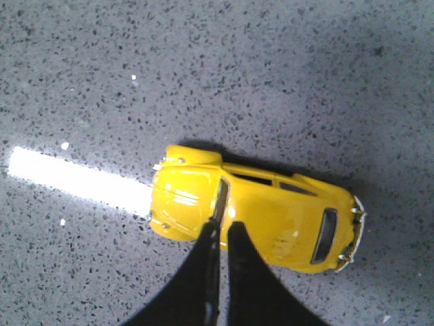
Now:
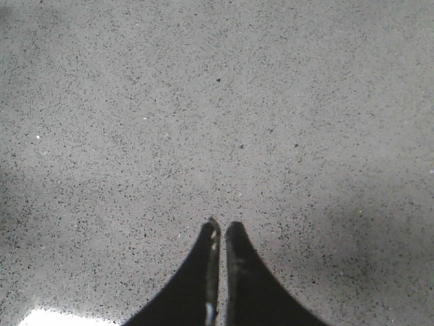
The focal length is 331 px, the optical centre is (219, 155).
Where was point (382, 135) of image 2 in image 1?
out of view
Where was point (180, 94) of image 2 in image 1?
out of view
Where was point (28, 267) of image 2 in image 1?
out of view
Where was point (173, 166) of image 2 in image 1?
[230, 72]
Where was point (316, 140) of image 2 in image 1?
out of view
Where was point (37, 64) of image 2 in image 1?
out of view
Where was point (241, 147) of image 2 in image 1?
[378, 52]
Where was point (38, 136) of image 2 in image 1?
out of view
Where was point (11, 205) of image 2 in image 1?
out of view
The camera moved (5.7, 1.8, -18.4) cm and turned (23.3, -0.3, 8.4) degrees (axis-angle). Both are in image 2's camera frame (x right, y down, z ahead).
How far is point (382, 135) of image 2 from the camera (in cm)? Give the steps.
Match in image 1: out of view, so can't triangulate
Depth ≈ 36.1 cm
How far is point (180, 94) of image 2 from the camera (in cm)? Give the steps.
Match in image 1: out of view, so can't triangulate
Depth ≈ 40.2 cm
